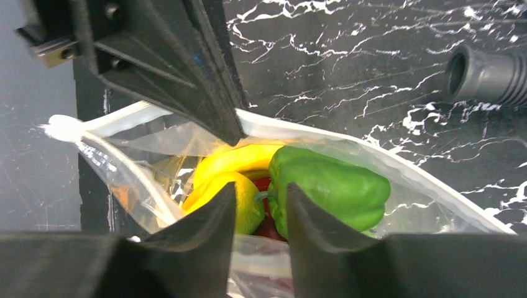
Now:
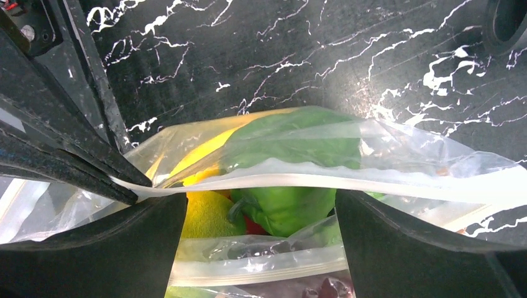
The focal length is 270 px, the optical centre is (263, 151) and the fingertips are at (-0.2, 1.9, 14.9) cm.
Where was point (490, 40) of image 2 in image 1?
[446, 95]
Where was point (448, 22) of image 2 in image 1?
[421, 85]
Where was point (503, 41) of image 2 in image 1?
[452, 94]
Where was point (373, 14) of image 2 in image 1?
[370, 72]
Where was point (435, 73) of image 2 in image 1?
[412, 118]
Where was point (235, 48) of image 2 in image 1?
[266, 81]
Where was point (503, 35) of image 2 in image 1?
[453, 92]
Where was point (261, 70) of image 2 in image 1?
[284, 98]
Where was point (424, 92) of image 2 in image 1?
[403, 130]
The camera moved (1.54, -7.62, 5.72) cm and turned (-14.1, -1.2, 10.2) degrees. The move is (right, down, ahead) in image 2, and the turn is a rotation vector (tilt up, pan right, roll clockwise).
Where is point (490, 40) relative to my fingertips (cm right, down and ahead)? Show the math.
Match in image 1: (446, 95)
Lens distortion: small
Corrected for the turn = (446, 95) rotated by (14.1, 1.2, -10.2) degrees = (454, -18)
Shift in y = -18 - 40 = -58 px
Pixels from centre = -18 - 151 = -169 px
Depth = (focal length · move down - pixels from centre · move ahead) / shift = (270 · (-7.62) - (-169) · 5.72) / (-58) = (-2057.4 - (-966.68)) / (-58) = -1090.72 / (-58) = 18.8 cm
Right of the camera ≈ 16.0 cm
Down from the camera ≈ -7.8 cm
Offset = (right, down, depth) - fingertips = (16.0, -7.8, 18.8) - (-0.2, 1.9, 14.9) = (16.2, -9.7, 3.9) cm
Is that point where the fingertips would close? no
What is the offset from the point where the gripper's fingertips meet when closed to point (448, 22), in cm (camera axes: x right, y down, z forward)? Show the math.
Match in image 1: (421, 85)
Lens distortion: small
Corrected for the turn = (421, 85) rotated by (14.1, 1.2, -10.2) degrees = (425, -25)
Shift in y = -25 - 22 = -47 px
Pixels from centre = -25 - 151 = -176 px
Depth = (focal length · move down - pixels from centre · move ahead) / shift = (270 · (-7.62) - (-176) · 5.72) / (-47) = (-2057.4 - (-1006.72)) / (-47) = -1050.68 / (-47) = 22.4 cm
Right of the camera ≈ 15.5 cm
Down from the camera ≈ -10.9 cm
Offset = (right, down, depth) - fingertips = (15.5, -10.9, 22.4) - (-0.2, 1.9, 14.9) = (15.7, -12.8, 7.5) cm
Is that point where the fingertips would close? no
